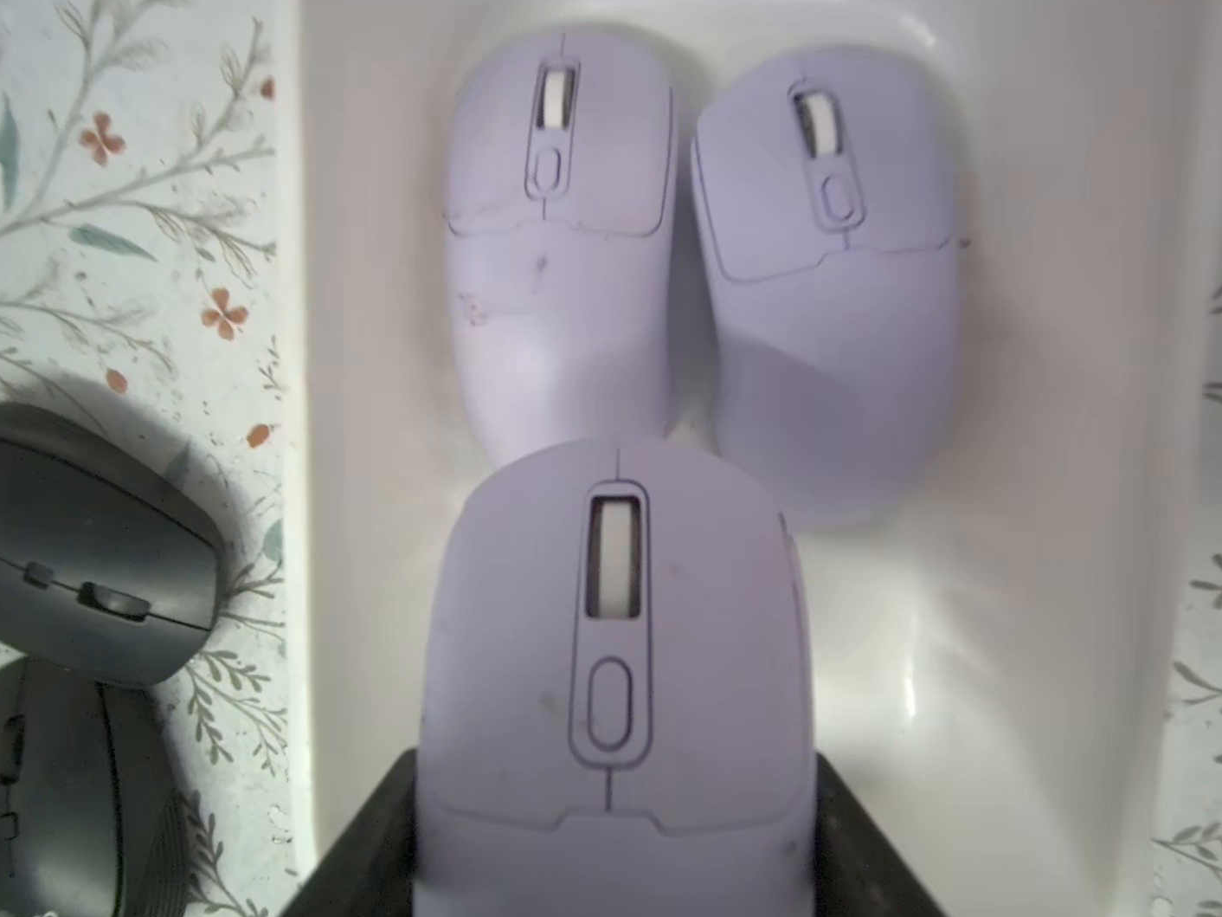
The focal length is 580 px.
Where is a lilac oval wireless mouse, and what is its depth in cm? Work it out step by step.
Pixel: (820, 150)
Edge pixels: (812, 50), (854, 523)
Apparent size = sqrt((854 - 812)**2 + (523 - 50)**2) = 475 px
True size ~ 11.2 cm
Depth = focal length * true size / apparent size = 580 * 11.2 / 475 = 13.7 cm
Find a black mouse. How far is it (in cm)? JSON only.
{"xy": [69, 810], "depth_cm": 16.9}
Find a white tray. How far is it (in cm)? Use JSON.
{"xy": [993, 615], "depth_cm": 16.8}
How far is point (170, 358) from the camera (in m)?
0.184
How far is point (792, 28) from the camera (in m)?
0.159
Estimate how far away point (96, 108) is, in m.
0.180
